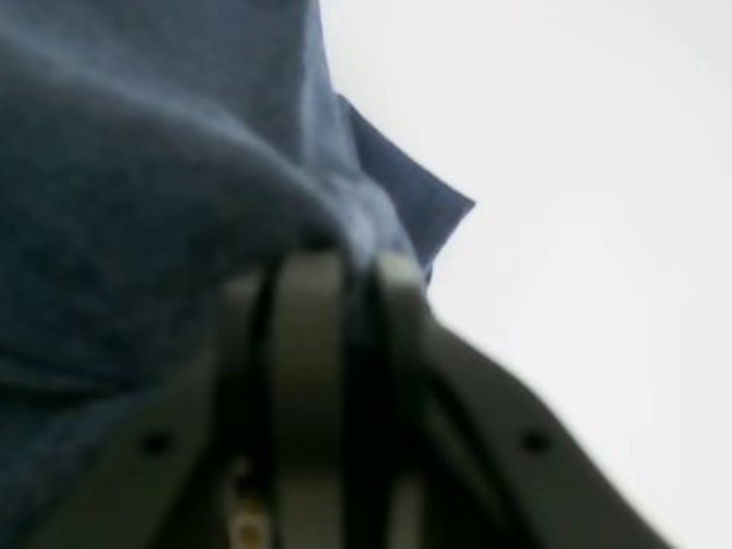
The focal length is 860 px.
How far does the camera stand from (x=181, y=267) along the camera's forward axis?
0.121 metres

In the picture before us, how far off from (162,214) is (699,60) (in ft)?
0.913

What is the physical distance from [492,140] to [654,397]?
0.107 meters

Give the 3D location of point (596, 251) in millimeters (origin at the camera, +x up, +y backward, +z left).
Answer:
(7, -302, -80)

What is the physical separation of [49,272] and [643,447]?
233 mm

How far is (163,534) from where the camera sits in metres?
0.072

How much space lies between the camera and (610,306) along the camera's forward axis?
0.301 meters

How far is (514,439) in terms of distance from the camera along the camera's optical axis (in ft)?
0.274

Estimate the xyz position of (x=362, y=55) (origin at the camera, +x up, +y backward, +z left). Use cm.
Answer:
(6.6, -27.2, 0.1)

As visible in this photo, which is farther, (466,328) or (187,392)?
(466,328)

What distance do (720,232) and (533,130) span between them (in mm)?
90

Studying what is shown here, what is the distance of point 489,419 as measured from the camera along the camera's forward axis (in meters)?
0.087

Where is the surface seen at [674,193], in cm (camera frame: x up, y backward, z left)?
(2.9, -32.3, -11.3)

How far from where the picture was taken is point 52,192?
0.123 m

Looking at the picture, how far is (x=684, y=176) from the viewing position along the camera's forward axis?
1.074 feet

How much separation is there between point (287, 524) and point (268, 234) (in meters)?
0.042

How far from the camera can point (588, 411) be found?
0.289 meters

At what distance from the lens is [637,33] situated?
328mm
